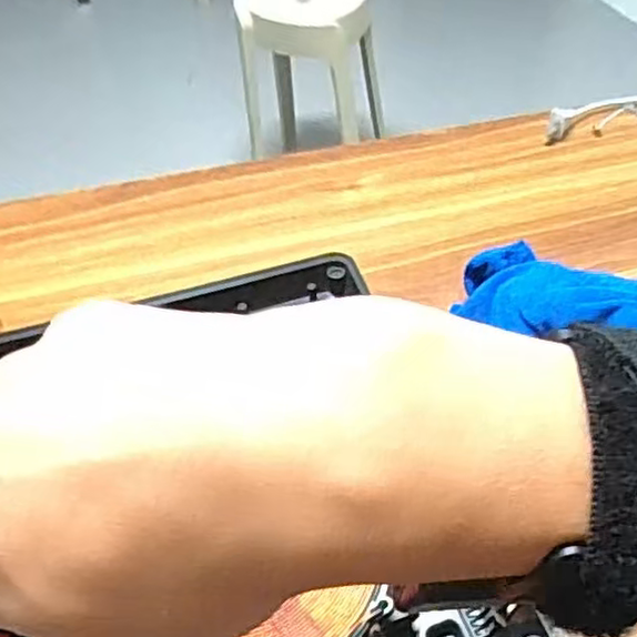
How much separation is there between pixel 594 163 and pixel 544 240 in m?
0.15

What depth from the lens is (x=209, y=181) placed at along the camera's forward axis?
2.452ft

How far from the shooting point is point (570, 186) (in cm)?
70.6

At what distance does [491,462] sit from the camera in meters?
0.13

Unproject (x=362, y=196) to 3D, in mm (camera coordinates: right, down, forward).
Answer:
(45, -111, 724)

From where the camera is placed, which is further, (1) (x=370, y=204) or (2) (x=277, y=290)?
(1) (x=370, y=204)

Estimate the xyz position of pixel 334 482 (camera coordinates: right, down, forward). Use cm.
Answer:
(0.3, 2.9, 12.7)

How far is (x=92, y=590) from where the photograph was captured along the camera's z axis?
0.15 meters

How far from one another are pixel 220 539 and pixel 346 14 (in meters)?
1.77

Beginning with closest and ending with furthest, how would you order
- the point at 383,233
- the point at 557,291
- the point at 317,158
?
the point at 557,291, the point at 383,233, the point at 317,158

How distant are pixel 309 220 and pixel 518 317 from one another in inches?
9.87

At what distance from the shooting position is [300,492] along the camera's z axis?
129 mm

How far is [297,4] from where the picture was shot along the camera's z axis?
177.1 cm

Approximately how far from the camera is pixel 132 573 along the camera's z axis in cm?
14.4

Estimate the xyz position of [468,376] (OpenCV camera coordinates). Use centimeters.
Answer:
(2.8, 1.1, 13.4)

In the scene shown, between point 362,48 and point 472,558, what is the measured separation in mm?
1870

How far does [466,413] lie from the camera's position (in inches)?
5.14

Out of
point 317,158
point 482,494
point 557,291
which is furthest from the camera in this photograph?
point 317,158

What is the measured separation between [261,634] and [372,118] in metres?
1.78

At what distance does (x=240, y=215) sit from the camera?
711mm

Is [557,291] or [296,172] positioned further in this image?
[296,172]

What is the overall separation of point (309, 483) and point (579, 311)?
403mm

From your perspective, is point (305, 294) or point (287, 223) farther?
point (287, 223)
